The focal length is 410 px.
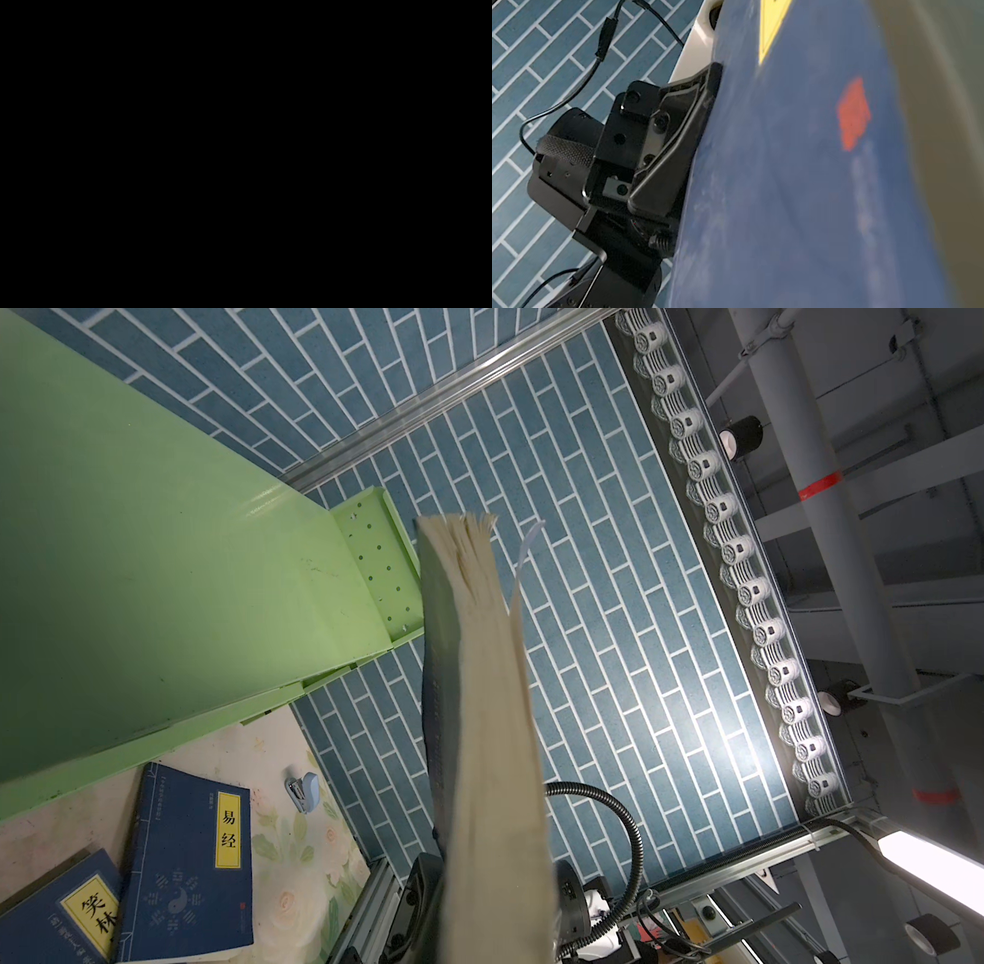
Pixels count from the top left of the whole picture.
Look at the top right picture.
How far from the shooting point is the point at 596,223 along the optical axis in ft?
0.932

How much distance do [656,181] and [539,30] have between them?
2.091 ft

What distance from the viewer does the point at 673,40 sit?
0.738 meters

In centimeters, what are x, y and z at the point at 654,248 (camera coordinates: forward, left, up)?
(29.0, 5.8, -5.9)

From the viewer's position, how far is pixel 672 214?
0.636 feet

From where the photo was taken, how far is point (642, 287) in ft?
0.908

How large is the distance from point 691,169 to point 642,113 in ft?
0.140

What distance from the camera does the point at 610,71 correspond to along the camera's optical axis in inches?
28.14

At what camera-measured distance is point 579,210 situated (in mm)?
285

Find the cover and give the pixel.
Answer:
(803, 157)

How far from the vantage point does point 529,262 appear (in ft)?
2.202

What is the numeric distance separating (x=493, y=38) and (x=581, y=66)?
163 mm

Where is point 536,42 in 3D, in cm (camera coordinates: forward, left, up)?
(69.3, 36.0, 18.6)

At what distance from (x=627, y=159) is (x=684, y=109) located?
36mm

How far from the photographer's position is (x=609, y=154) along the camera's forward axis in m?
0.198
